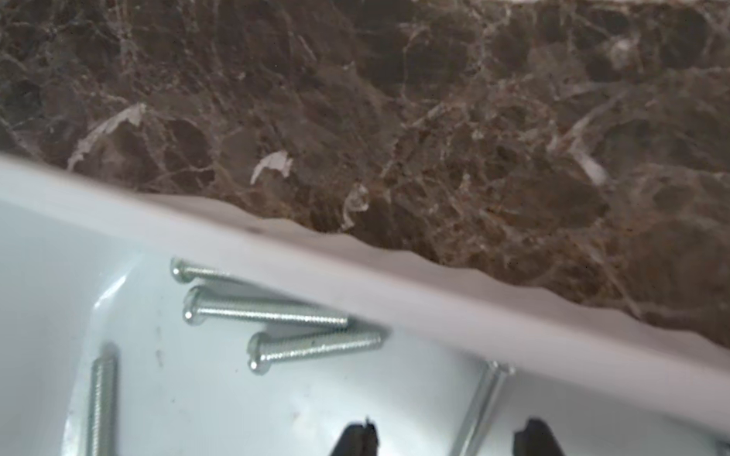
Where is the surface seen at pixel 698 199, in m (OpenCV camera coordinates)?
(0.076, -0.006, 0.110)

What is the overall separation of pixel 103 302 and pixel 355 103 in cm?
8.4

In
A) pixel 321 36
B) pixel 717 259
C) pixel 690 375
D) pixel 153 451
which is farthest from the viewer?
pixel 153 451

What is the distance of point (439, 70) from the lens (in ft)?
0.414

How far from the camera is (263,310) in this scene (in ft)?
0.465

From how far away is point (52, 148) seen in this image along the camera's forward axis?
0.541ft

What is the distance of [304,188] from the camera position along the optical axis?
0.140m

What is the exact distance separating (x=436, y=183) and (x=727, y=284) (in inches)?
2.75

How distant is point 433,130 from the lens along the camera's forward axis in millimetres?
128

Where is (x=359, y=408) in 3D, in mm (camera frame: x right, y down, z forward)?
(0, 41, 137)

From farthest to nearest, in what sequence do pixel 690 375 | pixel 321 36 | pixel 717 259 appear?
pixel 321 36 → pixel 717 259 → pixel 690 375

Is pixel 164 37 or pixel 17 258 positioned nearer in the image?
pixel 17 258

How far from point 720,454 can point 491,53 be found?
0.322 ft

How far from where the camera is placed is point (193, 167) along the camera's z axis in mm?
150

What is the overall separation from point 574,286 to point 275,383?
7.9 cm

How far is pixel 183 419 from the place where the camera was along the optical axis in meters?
0.154

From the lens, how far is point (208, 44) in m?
0.146

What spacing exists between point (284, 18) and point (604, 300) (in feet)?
0.344

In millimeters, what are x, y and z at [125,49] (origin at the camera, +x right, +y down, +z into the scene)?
(-67, -48, 155)

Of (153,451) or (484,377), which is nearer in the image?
(484,377)

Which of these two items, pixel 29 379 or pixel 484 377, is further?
pixel 29 379

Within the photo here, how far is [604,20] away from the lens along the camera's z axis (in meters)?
0.112

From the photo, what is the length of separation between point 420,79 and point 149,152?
80mm
